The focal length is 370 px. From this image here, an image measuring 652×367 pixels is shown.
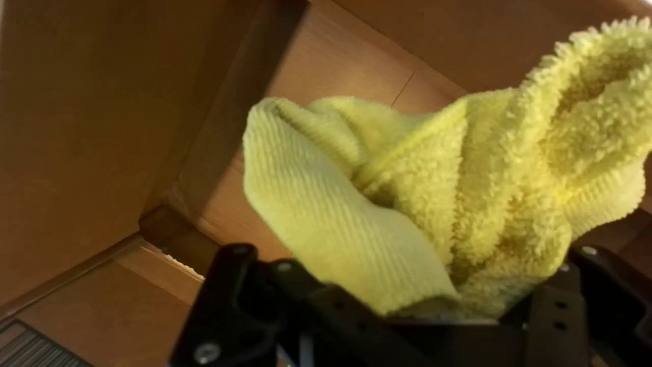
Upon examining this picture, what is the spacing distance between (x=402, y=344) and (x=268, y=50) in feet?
1.143

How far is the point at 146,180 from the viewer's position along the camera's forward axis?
35.8 centimetres

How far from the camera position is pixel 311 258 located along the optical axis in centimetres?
10.8

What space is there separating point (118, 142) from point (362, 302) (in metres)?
0.253

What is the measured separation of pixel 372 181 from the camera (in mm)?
119

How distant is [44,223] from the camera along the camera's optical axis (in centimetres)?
25.2

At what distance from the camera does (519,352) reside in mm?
76

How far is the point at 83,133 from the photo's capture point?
9.26 inches

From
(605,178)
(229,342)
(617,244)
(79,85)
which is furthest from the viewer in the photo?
(617,244)

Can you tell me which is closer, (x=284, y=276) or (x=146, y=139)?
(x=284, y=276)

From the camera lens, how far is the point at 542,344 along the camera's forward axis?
3.03 inches

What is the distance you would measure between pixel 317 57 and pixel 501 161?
0.948 ft

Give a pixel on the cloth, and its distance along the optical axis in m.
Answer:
(367, 239), 0.102 m

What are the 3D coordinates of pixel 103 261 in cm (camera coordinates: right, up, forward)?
(-20.7, -7.0, 34.4)

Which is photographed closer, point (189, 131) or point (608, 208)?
point (608, 208)

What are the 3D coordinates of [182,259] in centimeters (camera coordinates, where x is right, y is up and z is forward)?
(-15.9, -8.1, 40.6)

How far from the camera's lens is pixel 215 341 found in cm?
8.6

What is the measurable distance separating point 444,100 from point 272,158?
0.284m
